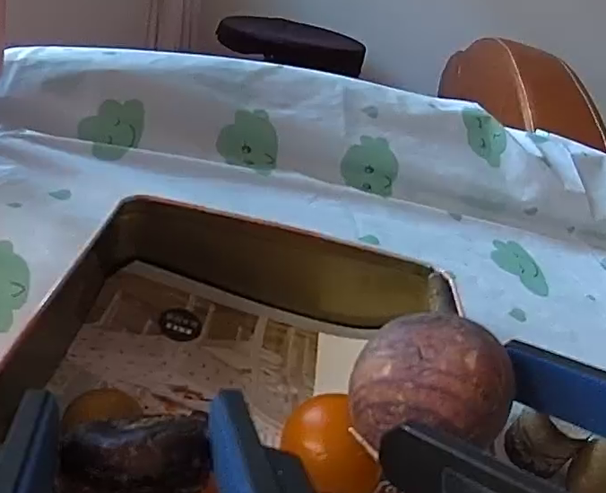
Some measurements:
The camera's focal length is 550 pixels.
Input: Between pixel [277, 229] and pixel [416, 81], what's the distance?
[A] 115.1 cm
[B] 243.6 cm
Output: [B] 243.6 cm
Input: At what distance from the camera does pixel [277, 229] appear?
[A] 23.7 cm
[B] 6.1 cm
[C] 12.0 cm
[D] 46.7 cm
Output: [A] 23.7 cm
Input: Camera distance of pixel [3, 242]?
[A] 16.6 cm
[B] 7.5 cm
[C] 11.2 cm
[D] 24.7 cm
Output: [D] 24.7 cm
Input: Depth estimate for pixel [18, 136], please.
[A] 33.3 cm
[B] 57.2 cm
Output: [A] 33.3 cm
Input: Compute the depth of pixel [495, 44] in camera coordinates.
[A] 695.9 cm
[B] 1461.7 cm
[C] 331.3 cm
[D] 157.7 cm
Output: [D] 157.7 cm
